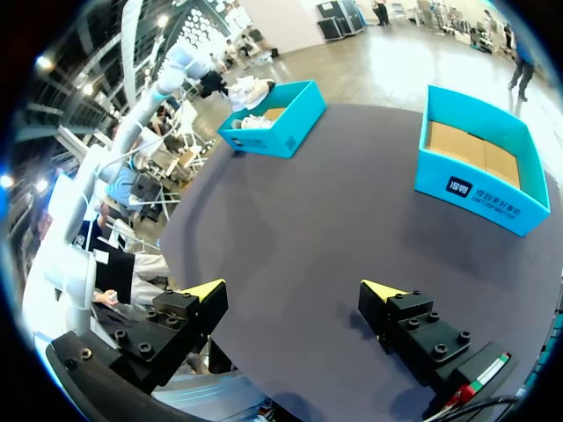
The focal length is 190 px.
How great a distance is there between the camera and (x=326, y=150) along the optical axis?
560 millimetres

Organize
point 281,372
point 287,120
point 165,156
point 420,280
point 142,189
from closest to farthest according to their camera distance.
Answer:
point 420,280 < point 281,372 < point 287,120 < point 142,189 < point 165,156

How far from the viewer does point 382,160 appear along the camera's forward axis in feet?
1.499

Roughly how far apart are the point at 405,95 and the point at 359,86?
661mm

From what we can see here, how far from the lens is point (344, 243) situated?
414 millimetres

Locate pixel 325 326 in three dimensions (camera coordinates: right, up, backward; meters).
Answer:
(0.070, -0.241, -0.348)

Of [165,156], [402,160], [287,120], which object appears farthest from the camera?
[165,156]

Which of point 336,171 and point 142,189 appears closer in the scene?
point 336,171

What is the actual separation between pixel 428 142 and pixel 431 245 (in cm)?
30.3

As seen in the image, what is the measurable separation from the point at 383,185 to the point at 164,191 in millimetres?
3492

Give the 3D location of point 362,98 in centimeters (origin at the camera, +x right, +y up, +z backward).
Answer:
(82.8, 142.0, -178.5)

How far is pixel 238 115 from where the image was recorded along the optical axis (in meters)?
0.758

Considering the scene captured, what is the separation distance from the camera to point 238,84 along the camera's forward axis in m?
0.537

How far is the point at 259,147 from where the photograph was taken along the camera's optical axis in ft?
2.143

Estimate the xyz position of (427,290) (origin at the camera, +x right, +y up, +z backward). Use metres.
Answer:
(0.275, -0.153, -0.284)

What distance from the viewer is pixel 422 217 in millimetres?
350

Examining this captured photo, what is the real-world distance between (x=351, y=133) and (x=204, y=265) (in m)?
0.681

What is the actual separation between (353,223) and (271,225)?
232 millimetres

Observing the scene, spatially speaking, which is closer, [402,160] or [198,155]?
[402,160]

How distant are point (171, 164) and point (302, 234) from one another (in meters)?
2.302

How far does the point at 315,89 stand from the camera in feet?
1.887

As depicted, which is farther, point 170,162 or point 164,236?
point 170,162

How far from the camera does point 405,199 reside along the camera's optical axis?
0.387m
